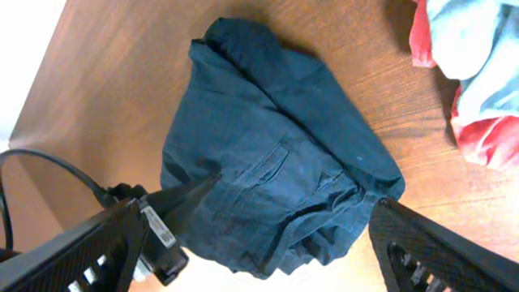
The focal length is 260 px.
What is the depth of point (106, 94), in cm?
49.2
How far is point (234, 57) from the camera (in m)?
0.270
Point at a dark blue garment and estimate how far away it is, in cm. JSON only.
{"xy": [269, 122], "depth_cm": 26.1}
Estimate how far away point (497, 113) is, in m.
0.188
